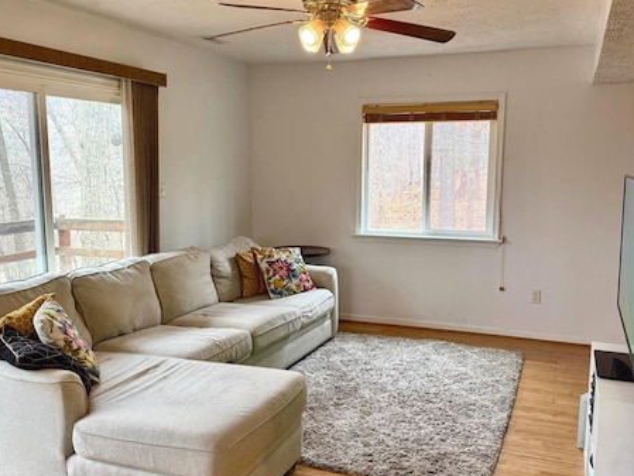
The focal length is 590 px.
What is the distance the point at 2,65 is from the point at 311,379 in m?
2.61

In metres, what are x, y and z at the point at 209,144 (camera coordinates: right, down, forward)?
(-0.92, -0.80, 5.14)

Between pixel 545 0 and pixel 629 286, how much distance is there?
171cm

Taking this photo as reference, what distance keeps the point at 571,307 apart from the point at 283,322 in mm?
2464

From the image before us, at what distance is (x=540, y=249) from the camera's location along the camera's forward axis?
191 inches

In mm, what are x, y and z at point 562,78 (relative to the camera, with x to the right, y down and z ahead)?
(1941, -1259, 4644)

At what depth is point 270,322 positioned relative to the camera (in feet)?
12.7

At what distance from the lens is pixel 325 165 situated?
18.1 ft

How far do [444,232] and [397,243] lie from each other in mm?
428

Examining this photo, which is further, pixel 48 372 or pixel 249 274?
pixel 249 274

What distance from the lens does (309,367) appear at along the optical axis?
4183mm

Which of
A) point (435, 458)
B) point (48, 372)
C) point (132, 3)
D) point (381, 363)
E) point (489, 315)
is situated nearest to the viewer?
point (48, 372)

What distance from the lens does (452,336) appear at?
504 centimetres

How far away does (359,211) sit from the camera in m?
5.45

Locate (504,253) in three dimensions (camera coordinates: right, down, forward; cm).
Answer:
(159, 13, 496)

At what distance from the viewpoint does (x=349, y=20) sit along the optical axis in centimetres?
298

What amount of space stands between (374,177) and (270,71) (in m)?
1.42

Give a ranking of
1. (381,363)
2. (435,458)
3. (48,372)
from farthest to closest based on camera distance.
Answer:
(381,363)
(435,458)
(48,372)

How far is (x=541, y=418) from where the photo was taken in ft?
11.1

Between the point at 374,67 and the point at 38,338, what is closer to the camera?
the point at 38,338

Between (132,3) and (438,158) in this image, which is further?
(438,158)

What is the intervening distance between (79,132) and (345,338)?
8.36 ft

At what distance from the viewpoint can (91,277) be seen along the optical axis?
3.40 meters
